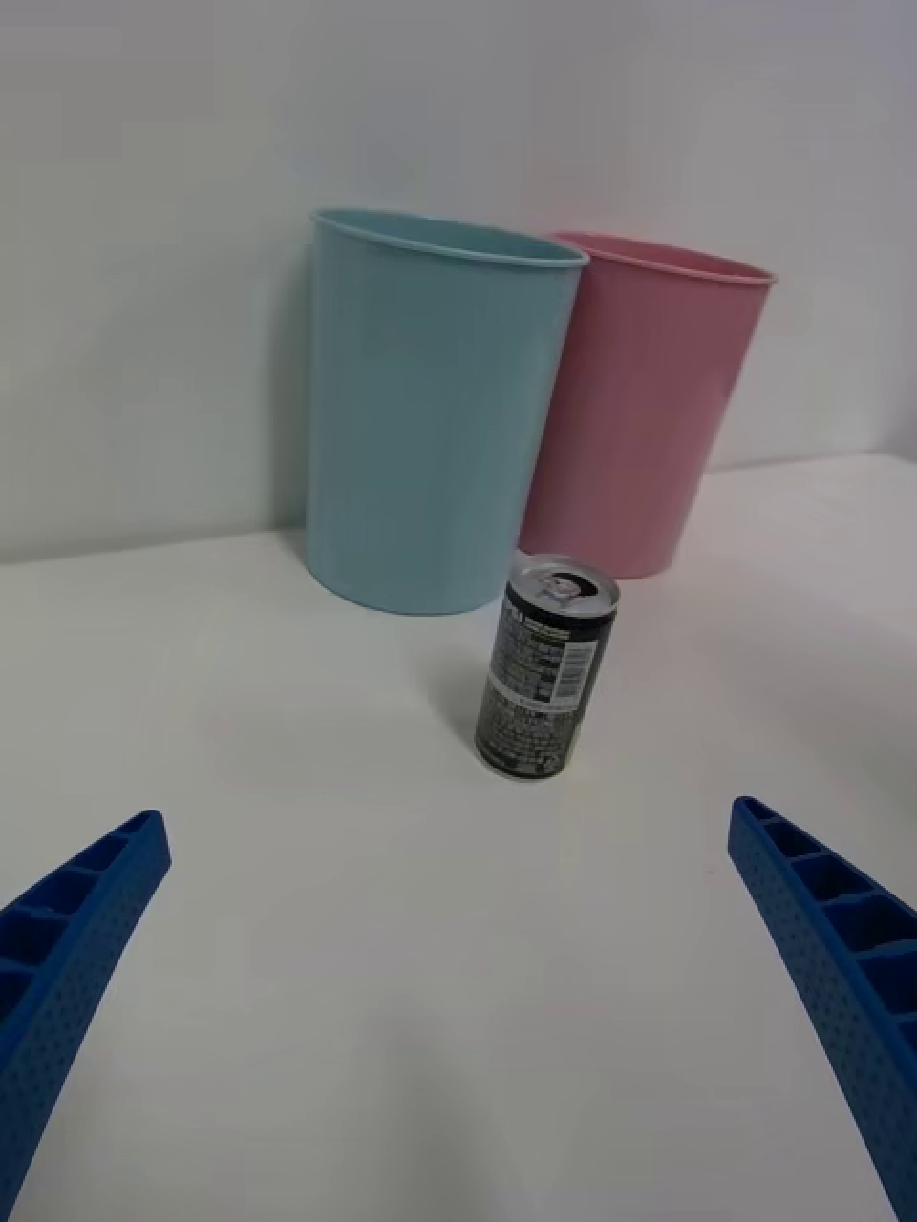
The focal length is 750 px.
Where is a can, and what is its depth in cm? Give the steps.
Location: (543, 665)
Endpoints: (517, 777), (571, 560)
Size in the image = sqrt((571 - 517)**2 + (777 - 560)**2) = 224 px
True size ~ 11.2 cm
Distance from the camera = focal length * true size / size in the image = 750 * 11.2 / 224 = 37.5 cm
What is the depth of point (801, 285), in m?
0.728
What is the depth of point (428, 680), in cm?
44.2
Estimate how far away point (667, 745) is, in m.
0.416
